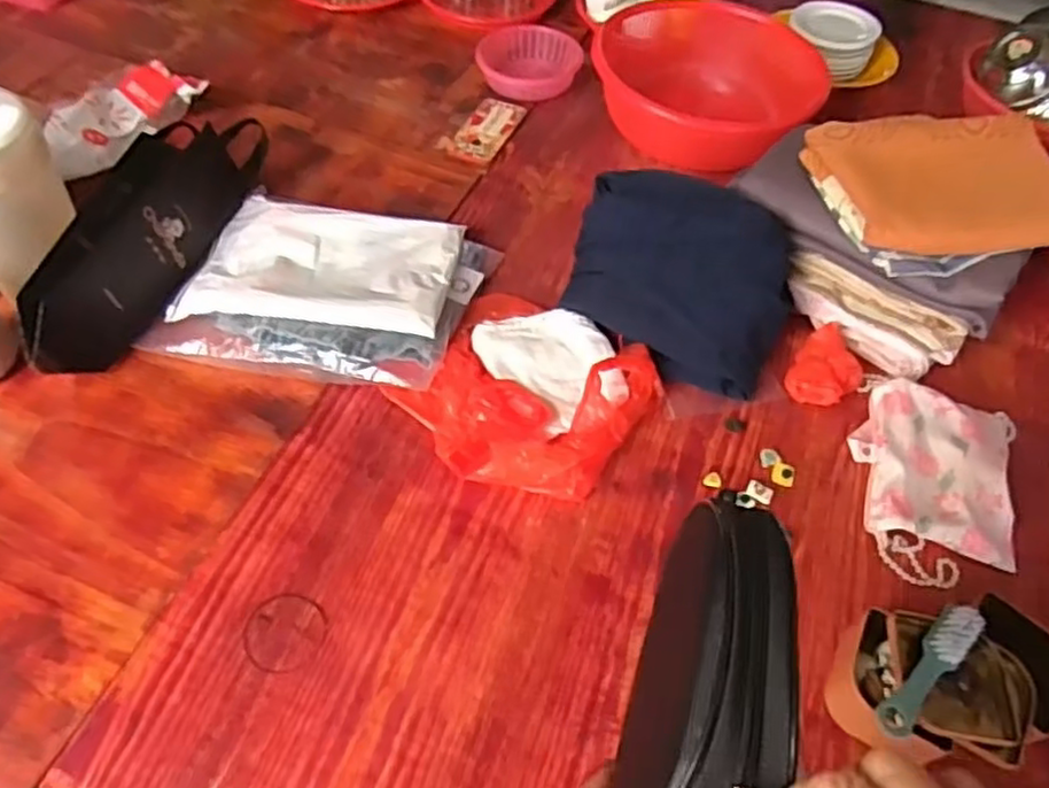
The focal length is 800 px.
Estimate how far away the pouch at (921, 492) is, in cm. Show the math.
Endpoints: (912, 381), (912, 583)
True size ≈ 22.1 cm
Apparent size = 583 - 381 = 202 px
Distance = focal length * true size / apparent size = 800 * 22.1 / 202 = 87.5 cm
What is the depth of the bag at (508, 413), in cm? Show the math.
Endpoints: (485, 483), (638, 344)
True size ≈ 23.2 cm
Apparent size = sqrt((638 - 485)^2 + (483 - 344)^2) = 207 px
Distance = focal length * true size / apparent size = 800 * 23.2 / 207 = 89.7 cm
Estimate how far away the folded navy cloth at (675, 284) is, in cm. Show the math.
Endpoints: (574, 248), (789, 312)
True size ≈ 27.0 cm
Apparent size = sqrt((789 - 574)^2 + (312 - 248)^2) = 224 px
Distance = focal length * true size / apparent size = 800 * 27.0 / 224 = 96.4 cm
